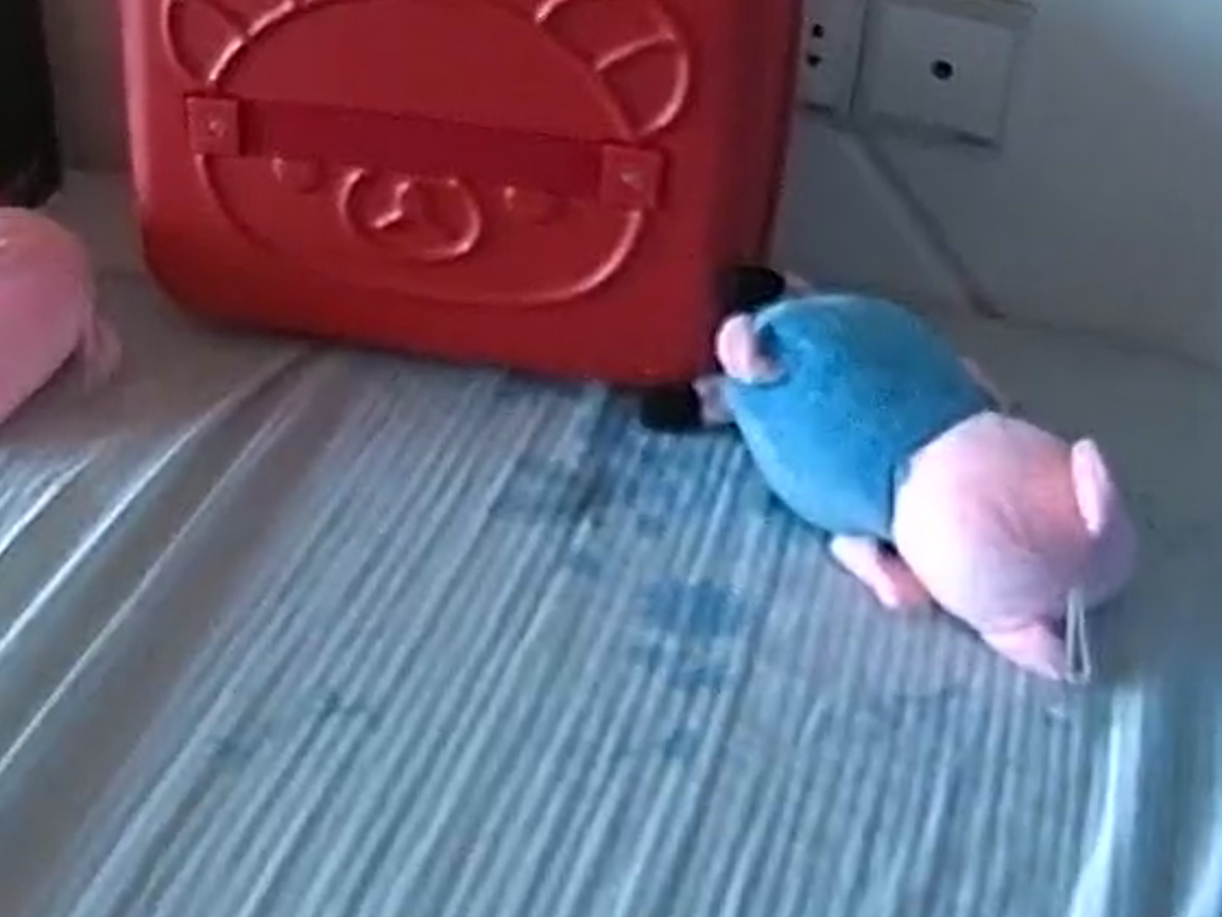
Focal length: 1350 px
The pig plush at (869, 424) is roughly 3.7 inches across.
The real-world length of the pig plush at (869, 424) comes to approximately 7.2 inches.
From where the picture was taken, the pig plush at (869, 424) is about 20.1 inches away.
